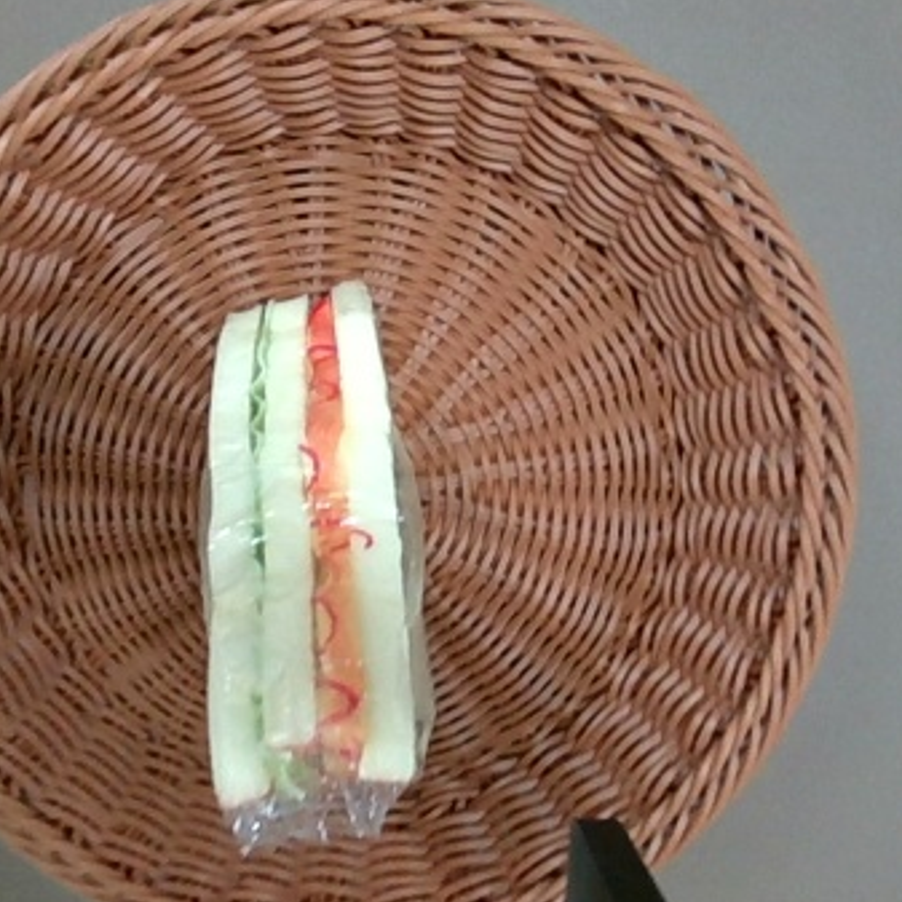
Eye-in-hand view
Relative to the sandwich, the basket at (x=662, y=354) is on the right in the image.
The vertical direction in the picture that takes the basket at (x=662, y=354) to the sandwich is down.
